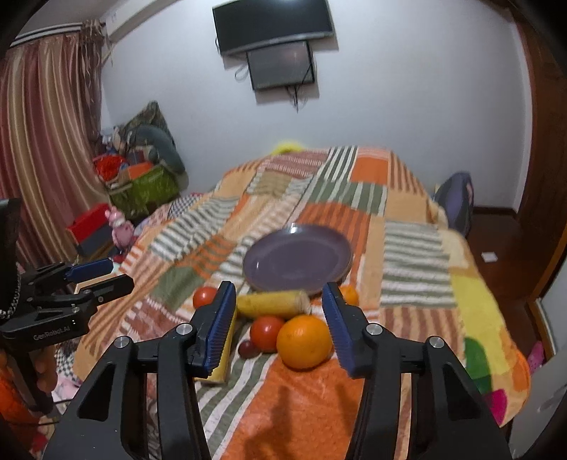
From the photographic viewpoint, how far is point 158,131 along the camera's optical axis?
137.0cm

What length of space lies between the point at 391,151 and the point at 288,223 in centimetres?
53.5

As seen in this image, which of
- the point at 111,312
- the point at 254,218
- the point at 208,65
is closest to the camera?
the point at 111,312

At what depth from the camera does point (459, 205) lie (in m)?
1.022

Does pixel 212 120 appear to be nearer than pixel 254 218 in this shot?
No

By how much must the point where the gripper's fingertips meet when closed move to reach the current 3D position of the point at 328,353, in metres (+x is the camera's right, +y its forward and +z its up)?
(0.057, 0.086, -0.097)

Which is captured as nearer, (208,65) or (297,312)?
(297,312)

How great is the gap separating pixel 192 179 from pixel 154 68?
106.5cm

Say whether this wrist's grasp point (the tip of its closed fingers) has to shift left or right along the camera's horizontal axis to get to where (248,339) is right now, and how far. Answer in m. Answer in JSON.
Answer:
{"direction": "left", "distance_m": 0.037}

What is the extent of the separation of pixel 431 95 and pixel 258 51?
3.726 ft

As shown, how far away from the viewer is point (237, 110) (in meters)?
1.312

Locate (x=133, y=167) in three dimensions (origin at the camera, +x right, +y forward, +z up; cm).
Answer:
(-102.4, 126.4, 47.8)

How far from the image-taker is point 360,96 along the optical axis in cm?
109.6

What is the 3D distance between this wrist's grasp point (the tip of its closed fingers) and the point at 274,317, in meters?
0.141

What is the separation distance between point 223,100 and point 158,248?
1264 millimetres

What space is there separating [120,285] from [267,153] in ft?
4.745

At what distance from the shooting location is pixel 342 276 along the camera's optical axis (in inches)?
12.61

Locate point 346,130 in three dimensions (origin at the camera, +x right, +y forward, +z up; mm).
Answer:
(445, 1252, 671)

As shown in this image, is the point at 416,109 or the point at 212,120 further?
the point at 212,120

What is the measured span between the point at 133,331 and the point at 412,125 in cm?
165.2

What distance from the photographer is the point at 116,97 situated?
4.338ft

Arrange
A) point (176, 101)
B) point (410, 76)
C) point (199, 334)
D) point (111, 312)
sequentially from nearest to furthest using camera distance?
1. point (199, 334)
2. point (111, 312)
3. point (410, 76)
4. point (176, 101)

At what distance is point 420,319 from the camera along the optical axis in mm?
226

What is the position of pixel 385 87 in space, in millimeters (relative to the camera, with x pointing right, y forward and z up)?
(676, 1016, 916)

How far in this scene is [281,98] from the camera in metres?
1.215

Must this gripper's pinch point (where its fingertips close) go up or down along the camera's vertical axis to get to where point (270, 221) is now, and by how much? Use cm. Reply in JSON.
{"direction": "up", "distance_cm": 6.6}

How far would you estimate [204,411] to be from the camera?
6.42 inches
